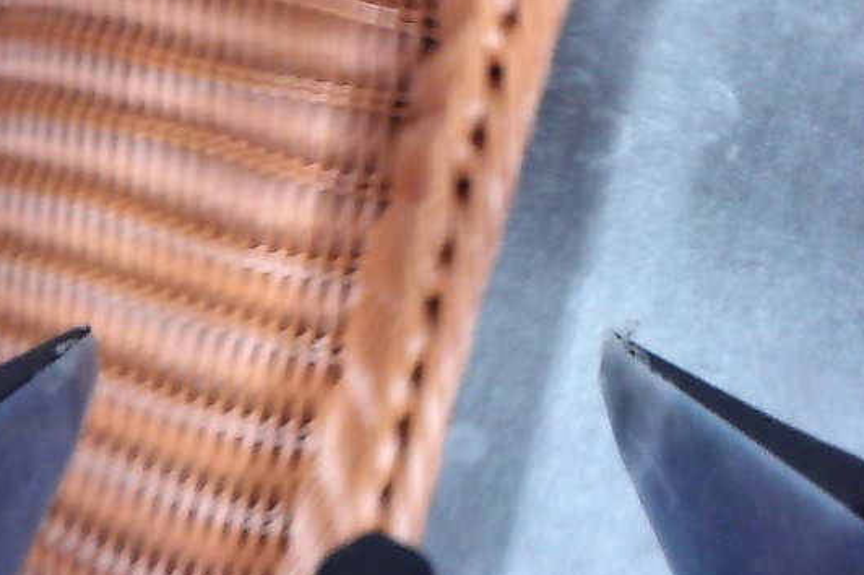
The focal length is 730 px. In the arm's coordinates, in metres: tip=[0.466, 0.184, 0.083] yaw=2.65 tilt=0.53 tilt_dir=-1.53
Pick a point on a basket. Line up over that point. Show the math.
Basket: at (159, 177)
Spot straight below the gripper: (372, 343)
Error right in the image ≈ -0.076 m
Error up in the image ≈ 0.038 m
Image right, in the arm's axes = (cos(yaw), sin(yaw)) = (cos(2.65), sin(2.65)) = (-0.882, 0.472)
Image up, in the arm's axes = (-sin(yaw), cos(yaw)) = (-0.472, -0.882)
Move = error right · image right + error up · image up = -0.076 · (-0.882, 0.472) + 0.038 · (-0.472, -0.882) = (0.049, -0.069) m
Goal = tip + move = (0.466, 0.184) + (0.049, -0.069) = (0.515, 0.115) m
Length of the move = √(0.049² + (-0.069)²) = 0.085 m
Already lined up (within 0.02 m)? 0.085 ≥ 0.02, so no
